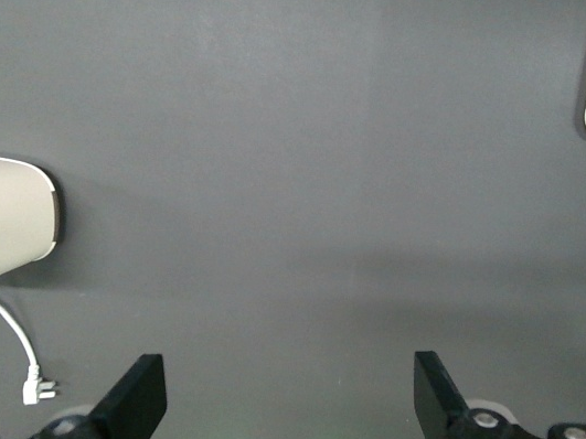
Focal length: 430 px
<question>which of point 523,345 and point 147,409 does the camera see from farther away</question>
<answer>Point 523,345 is further away.</answer>
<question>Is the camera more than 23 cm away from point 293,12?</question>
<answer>yes</answer>
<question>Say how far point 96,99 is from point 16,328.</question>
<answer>Roughly 35.1 cm in a straight line.</answer>
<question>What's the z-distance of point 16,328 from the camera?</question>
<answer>Depth: 63.6 cm.</answer>
